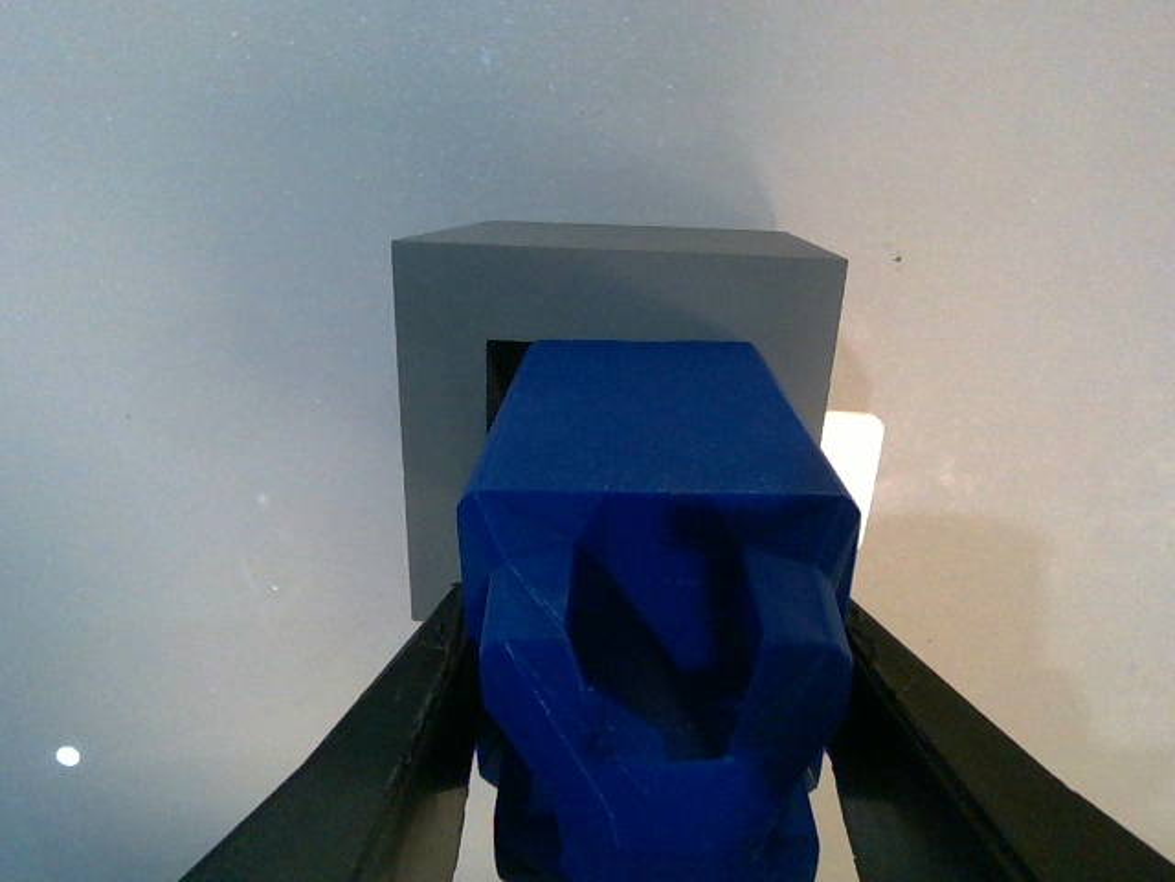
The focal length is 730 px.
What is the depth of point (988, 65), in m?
0.190
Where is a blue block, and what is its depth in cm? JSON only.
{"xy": [658, 522], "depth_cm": 8.0}
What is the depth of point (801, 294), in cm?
13.8
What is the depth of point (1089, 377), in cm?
21.4
